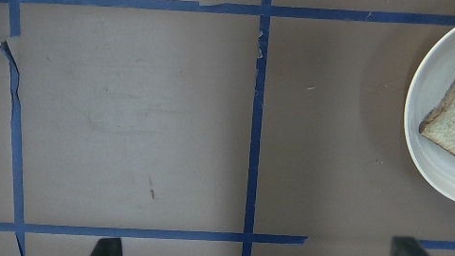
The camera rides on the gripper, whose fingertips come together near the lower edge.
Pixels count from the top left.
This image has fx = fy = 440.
<question>How far forward is the plate at (453, 178), measured from the fingertips along where the gripper points, in centimeters? Tell me briefly.</question>
<answer>Still 28.9 centimeters.</answer>
<question>fingertips to the bread at (440, 124), forward component along the gripper's pointing direction only, in centimeters? Tell me briefly.</question>
<answer>Close to 27.5 centimeters.</answer>
<question>Lateral shift needed to align the end effector with the plate at (453, 178), in centimeters? Tell me briefly.</question>
<answer>Should be 22.8 centimeters to the right.</answer>
